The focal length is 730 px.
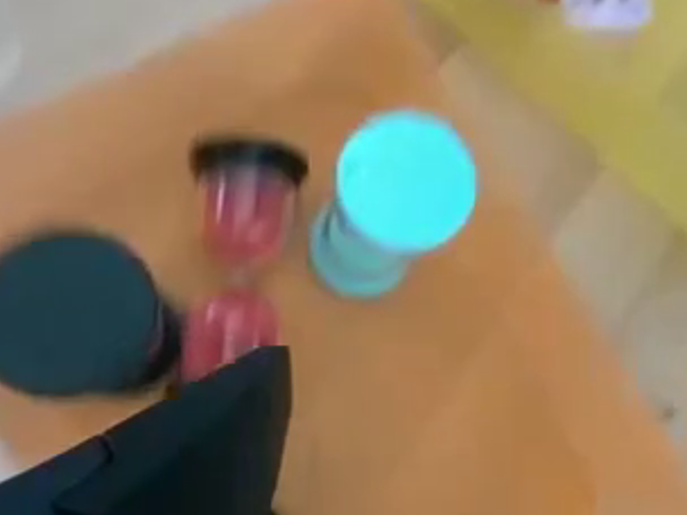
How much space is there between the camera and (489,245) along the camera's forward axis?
32.9 centimetres

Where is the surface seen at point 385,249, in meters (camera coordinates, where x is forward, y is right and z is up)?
(0.224, 0.013, 0.002)

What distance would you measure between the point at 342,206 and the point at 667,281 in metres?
0.197

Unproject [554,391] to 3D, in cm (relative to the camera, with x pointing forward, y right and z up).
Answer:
(31.9, 9.5, -6.0)

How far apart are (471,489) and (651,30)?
247 mm

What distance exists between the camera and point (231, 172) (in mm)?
277

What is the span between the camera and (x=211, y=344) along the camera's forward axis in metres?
0.264

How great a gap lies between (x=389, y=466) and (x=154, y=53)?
0.202 metres

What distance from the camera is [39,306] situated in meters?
0.200

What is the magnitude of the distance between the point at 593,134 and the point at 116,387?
24.1 cm

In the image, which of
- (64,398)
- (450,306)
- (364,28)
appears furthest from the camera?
(450,306)

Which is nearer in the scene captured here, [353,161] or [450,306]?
[353,161]

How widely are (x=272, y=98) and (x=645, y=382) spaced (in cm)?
21.3

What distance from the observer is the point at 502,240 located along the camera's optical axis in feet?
1.083

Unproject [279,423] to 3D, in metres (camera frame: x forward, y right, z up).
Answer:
(0.103, -0.009, -0.023)

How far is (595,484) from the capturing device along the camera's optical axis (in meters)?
0.313

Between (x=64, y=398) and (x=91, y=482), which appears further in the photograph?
(x=64, y=398)

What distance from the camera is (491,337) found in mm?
320

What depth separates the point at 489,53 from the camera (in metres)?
0.341

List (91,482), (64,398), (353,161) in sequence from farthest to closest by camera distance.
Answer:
1. (353,161)
2. (64,398)
3. (91,482)

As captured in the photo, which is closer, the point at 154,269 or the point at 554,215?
the point at 154,269

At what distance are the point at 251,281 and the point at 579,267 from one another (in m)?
0.150

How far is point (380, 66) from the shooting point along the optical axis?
0.301m
